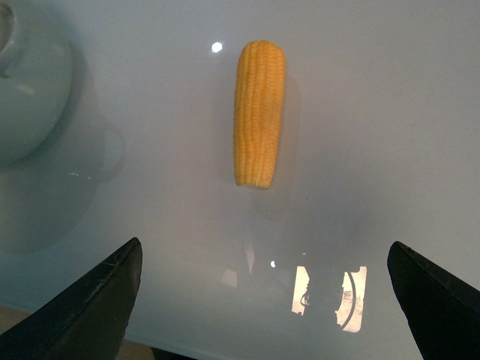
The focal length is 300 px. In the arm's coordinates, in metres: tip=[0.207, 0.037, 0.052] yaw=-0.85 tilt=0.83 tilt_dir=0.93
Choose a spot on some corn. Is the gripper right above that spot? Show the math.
Corn: pixel (260, 70)
Where the gripper would land: (291, 263)
Offset right in the image: about -0.019 m
Offset up in the image: about 0.170 m
Image right, in the arm's axes = (cos(yaw), sin(yaw)) = (cos(-0.85), sin(-0.85)) = (0.660, -0.751)
Image up, in the arm's axes = (-sin(yaw), cos(yaw)) = (0.751, 0.660)
Move = offset right * image right + offset up * image up = -0.019 * (0.660, -0.751) + 0.170 * (0.751, 0.660) = (0.115, 0.126) m
New position = tip + move = (0.207, 0.037) + (0.115, 0.126) = (0.322, 0.163) m
Distance to move = sqrt(0.115^2 + 0.126^2) = 0.171 m
Lined up (within 0.02 m)? 0.171 >= 0.02, so no
